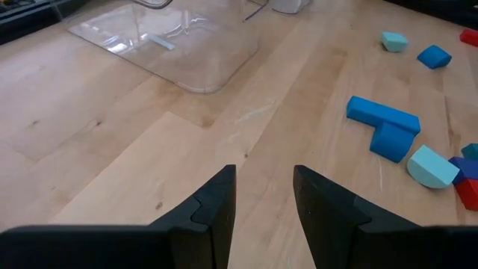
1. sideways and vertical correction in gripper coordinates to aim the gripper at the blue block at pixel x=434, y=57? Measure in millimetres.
Right by 282 millimetres, up by 46 millimetres.
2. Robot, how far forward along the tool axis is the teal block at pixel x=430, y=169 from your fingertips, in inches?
4 inches.
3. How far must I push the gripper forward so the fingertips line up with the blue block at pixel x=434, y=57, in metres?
0.29 metres.
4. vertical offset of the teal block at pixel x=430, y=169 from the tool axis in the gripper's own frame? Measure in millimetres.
Down by 46 millimetres.
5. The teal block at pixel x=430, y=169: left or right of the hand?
Right.
